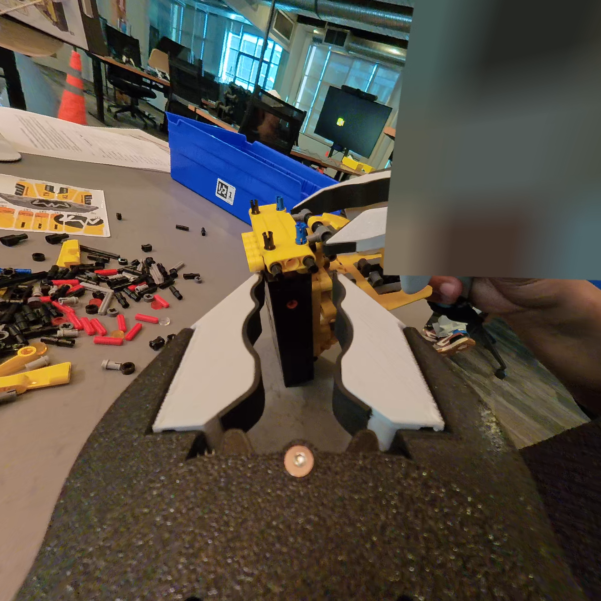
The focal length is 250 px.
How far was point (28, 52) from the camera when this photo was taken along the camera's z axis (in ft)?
0.898

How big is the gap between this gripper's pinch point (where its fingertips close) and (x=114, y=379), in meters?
0.133

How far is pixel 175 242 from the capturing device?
30.7 centimetres

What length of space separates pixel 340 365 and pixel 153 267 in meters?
0.239

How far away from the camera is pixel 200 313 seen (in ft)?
0.750

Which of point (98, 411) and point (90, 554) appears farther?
point (98, 411)

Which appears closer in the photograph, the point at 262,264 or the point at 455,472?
the point at 455,472

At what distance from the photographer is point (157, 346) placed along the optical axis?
0.183m

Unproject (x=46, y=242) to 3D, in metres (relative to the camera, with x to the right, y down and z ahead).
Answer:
(-0.229, -0.052, 0.228)

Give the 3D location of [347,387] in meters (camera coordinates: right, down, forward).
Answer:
(0.013, 0.025, 0.072)

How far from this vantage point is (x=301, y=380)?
0.634ft

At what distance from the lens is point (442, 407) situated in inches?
2.63

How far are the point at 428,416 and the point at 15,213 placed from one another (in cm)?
37.2

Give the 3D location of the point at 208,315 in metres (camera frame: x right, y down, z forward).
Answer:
(-0.036, 0.006, 0.100)

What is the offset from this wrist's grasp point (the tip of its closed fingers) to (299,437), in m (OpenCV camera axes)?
(-0.001, 0.107, 0.019)

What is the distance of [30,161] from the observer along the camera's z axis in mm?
334

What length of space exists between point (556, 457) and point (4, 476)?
306 millimetres

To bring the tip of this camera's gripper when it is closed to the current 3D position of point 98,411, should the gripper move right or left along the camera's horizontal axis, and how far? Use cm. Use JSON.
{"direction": "left", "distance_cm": 11.3}

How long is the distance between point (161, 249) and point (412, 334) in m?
0.286

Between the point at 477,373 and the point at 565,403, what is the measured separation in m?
0.815

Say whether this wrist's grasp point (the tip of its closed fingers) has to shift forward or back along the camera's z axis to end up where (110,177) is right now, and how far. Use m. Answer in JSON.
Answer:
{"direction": "forward", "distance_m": 0.234}

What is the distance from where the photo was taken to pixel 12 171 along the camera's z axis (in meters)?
0.299

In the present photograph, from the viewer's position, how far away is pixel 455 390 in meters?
0.071

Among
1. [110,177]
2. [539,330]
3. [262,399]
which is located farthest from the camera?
[110,177]

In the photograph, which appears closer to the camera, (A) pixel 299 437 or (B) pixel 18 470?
(B) pixel 18 470

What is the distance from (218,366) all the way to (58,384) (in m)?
0.133

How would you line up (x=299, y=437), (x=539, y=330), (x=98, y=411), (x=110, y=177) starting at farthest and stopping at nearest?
(x=110, y=177) → (x=539, y=330) → (x=299, y=437) → (x=98, y=411)
